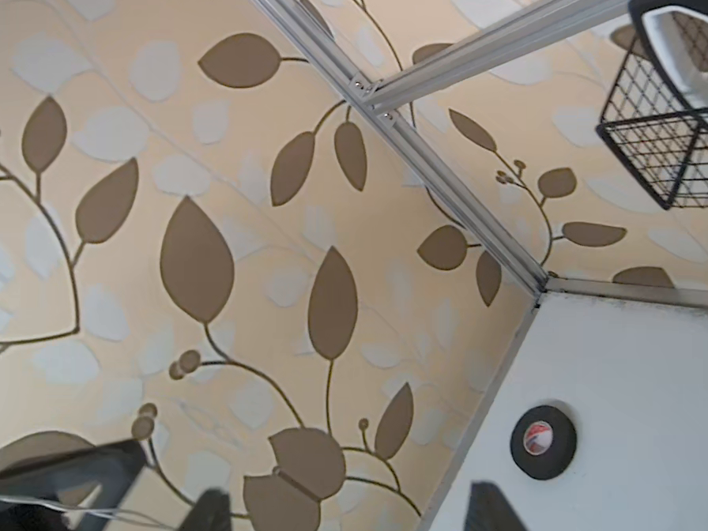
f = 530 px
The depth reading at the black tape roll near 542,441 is 70.8 cm.
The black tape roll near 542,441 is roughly 8.3 cm across.
